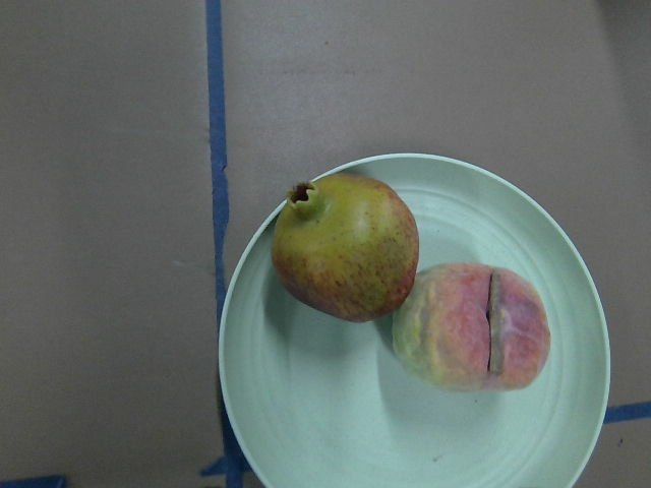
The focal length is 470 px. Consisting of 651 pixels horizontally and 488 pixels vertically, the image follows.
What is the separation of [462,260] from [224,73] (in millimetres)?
199

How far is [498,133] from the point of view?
1.082 ft

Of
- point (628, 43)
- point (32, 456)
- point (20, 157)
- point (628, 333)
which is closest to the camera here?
point (32, 456)

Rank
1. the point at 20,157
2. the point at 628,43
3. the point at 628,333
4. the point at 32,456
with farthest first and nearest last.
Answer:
the point at 628,43 > the point at 628,333 > the point at 20,157 > the point at 32,456

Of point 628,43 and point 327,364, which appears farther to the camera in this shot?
point 628,43

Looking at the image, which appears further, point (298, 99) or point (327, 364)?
point (298, 99)

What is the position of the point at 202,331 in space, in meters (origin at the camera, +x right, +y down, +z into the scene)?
(-0.073, 0.053, 0.279)

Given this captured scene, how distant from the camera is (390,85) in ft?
1.072

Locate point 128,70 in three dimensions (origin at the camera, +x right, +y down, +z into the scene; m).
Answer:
(-0.129, -0.112, 0.305)

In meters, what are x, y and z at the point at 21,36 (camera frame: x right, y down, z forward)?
(-0.196, -0.133, 0.300)

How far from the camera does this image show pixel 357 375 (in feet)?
0.914

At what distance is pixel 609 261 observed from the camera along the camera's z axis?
0.321m

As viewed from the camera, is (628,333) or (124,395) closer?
(124,395)

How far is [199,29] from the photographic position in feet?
1.040

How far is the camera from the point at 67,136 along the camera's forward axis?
11.48 inches

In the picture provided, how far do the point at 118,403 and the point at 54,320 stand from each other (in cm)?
6.0

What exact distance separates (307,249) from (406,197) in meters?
0.103

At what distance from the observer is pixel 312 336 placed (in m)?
0.279

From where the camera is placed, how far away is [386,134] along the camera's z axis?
319mm

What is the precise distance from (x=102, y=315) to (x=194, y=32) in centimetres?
19.4

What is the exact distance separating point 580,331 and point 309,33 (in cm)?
26.3

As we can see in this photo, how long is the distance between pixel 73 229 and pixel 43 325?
5.8cm

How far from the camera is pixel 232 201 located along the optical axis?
297 millimetres
